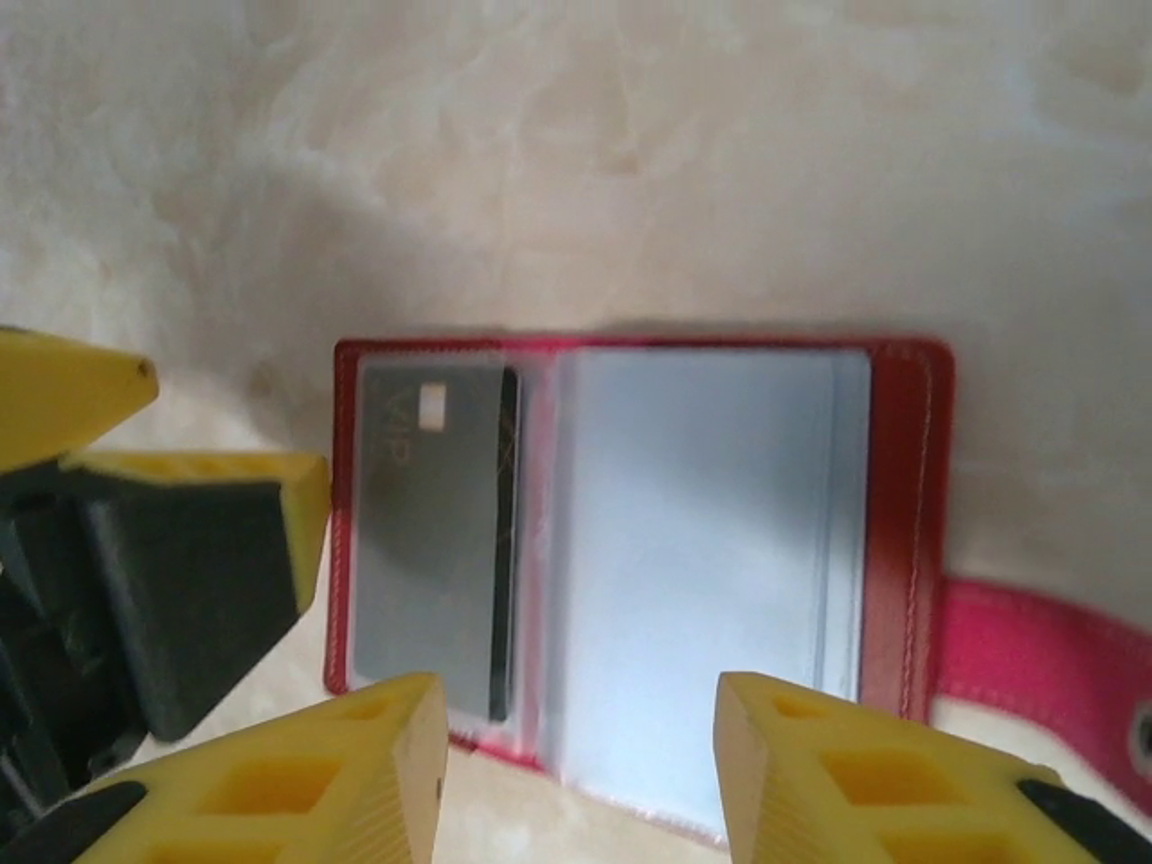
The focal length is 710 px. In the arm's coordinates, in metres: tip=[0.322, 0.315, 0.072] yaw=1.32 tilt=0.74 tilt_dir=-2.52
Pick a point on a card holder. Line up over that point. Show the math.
Card holder: at (681, 508)
Going straight down, the gripper lands at: (748, 615)
Offset right in the picture ~ -0.014 m
Offset up in the picture ~ 0.020 m
Picture right, in the arm's axes = (cos(yaw), sin(yaw)) = (cos(1.32), sin(1.32)) = (0.248, 0.969)
Picture up, in the arm's axes = (-sin(yaw), cos(yaw)) = (-0.969, 0.248)
Move = offset right * picture right + offset up * picture up = -0.014 * (0.248, 0.969) + 0.020 * (-0.969, 0.248) = (-0.023, -0.009) m
New position = tip + move = (0.322, 0.315) + (-0.023, -0.009) = (0.299, 0.306) m
Distance to move = sqrt((-0.023)**2 + (-0.009)**2) = 0.025 m
Already lined up (within 0.02 m)? 0.025 >= 0.02, so no
